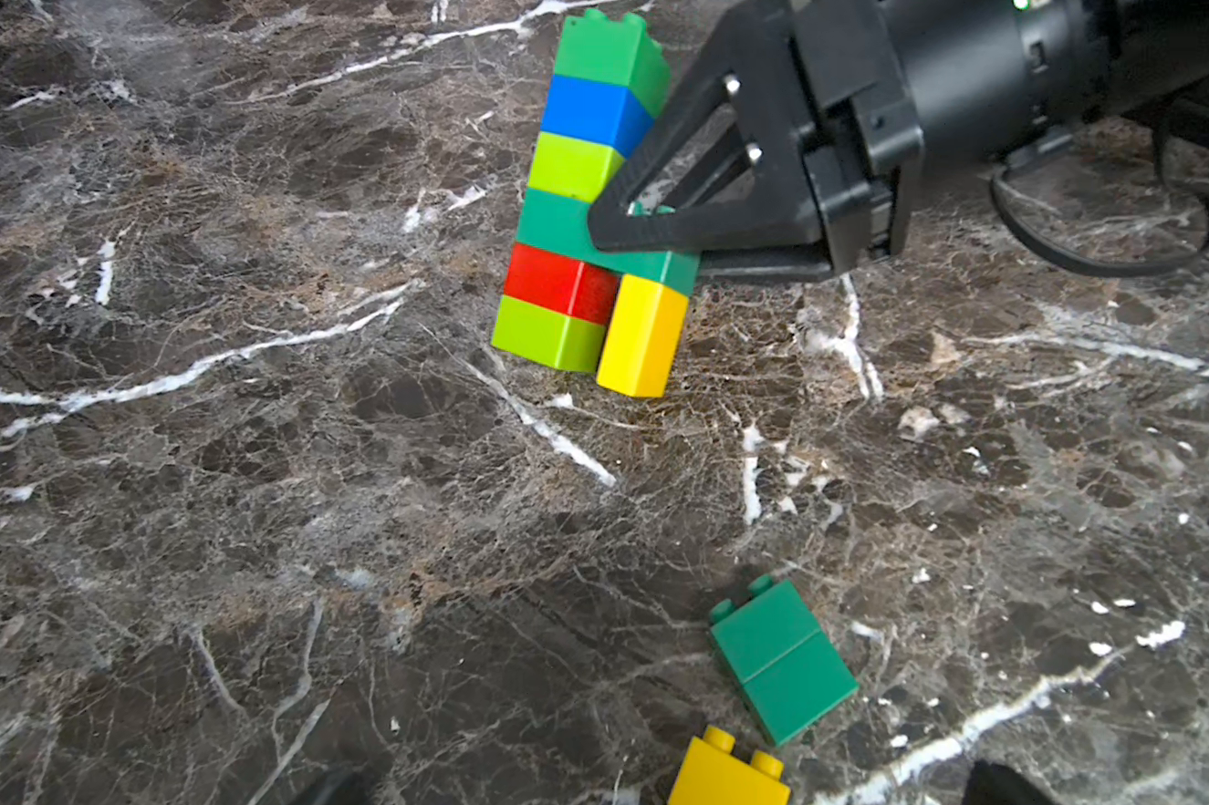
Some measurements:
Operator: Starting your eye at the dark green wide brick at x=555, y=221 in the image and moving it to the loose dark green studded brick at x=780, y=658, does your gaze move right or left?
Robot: Right
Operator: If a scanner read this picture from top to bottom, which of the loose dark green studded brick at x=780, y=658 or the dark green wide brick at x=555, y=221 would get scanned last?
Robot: The loose dark green studded brick
